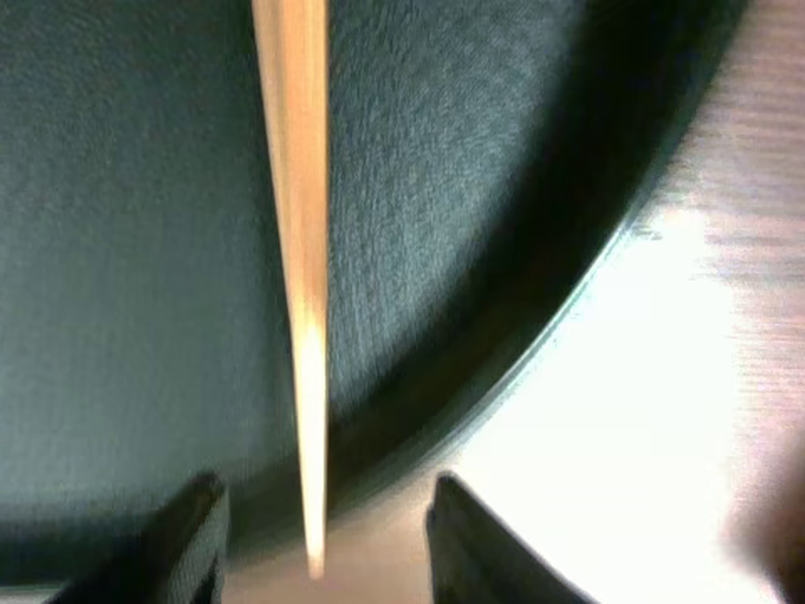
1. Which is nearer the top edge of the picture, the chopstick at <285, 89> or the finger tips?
the chopstick at <285, 89>
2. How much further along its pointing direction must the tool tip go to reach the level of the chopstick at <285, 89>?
3.8 cm
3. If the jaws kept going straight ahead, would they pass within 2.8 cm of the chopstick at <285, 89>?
no
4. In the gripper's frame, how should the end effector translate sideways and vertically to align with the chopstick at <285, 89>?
0.7 cm to the left, 6.5 cm up
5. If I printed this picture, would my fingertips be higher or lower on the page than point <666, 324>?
lower
